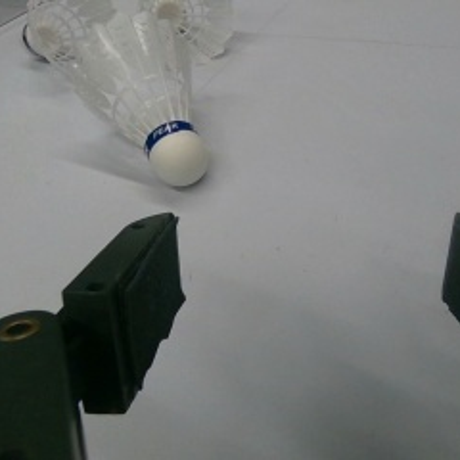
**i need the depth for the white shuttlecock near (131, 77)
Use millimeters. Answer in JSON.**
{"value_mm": 187}

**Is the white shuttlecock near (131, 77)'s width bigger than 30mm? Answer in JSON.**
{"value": true}

